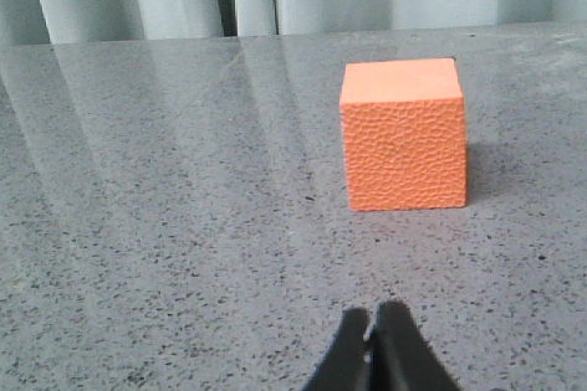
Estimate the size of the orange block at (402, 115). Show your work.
Physical size ≈ 8.3 cm
Edge pixels: (400, 59), (407, 208)
Size in pixels = √((407 - 400)² + (208 - 59)²) = 149 px
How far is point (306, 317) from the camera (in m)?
0.244
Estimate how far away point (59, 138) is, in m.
0.431
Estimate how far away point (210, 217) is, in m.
0.319
